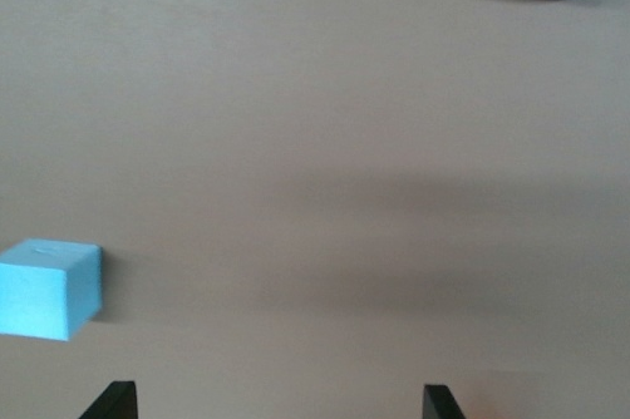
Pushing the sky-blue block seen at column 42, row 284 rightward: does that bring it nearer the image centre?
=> yes
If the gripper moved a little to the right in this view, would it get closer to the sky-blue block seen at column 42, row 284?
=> no
